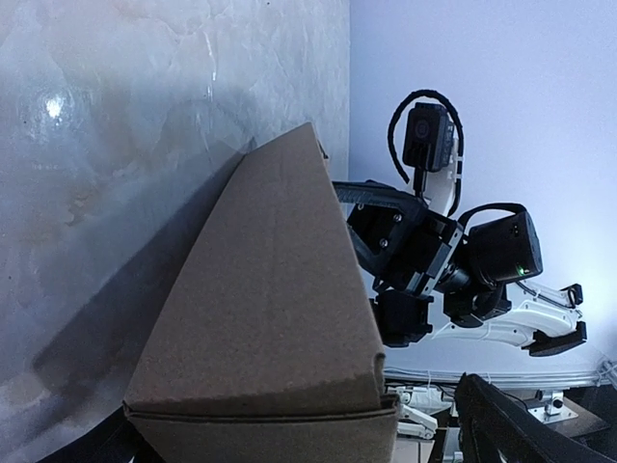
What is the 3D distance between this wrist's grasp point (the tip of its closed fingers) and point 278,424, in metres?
0.040

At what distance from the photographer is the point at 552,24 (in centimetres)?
52.1

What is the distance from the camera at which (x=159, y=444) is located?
0.204ft

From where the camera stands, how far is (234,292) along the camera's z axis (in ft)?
0.286

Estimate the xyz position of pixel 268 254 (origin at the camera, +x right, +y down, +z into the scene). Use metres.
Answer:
(-0.012, 0.006, 0.100)

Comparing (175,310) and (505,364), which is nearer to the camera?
(175,310)

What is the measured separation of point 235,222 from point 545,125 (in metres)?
0.722

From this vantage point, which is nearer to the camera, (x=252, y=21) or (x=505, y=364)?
(x=252, y=21)

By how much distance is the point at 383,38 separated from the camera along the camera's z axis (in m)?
0.631

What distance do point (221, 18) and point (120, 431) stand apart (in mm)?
192

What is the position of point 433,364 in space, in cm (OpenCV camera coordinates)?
(29.3, 31.2, 73.0)

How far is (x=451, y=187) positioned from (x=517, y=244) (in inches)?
3.22

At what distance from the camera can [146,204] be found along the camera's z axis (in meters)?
0.125

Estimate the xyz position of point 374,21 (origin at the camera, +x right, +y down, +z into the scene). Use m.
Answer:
(0.140, -0.453, 0.629)

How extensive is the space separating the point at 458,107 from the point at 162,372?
0.707 m

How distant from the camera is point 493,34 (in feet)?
1.862

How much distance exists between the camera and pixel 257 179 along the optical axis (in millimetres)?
161

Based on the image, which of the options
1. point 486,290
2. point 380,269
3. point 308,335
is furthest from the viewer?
point 486,290

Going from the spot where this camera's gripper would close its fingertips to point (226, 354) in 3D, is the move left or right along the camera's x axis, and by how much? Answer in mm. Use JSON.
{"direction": "left", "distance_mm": 19}

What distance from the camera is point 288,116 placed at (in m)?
0.286

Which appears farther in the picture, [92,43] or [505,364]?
[505,364]

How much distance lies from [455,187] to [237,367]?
244 mm

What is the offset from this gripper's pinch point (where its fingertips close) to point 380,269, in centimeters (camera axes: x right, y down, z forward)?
(5.2, -2.3, 15.7)

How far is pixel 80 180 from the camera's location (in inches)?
3.62

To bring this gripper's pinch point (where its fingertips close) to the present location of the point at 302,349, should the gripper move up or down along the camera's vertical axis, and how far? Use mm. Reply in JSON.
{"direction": "up", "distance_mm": 27}

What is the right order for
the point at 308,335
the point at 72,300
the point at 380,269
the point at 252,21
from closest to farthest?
the point at 308,335 < the point at 72,300 < the point at 252,21 < the point at 380,269

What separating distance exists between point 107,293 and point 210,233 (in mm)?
45
